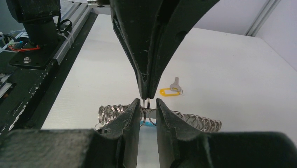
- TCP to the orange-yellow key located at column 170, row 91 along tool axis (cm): 12.3
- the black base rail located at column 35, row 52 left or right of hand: left
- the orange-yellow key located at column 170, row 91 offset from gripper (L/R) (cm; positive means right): 5.0
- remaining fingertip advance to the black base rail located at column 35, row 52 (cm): 19.8
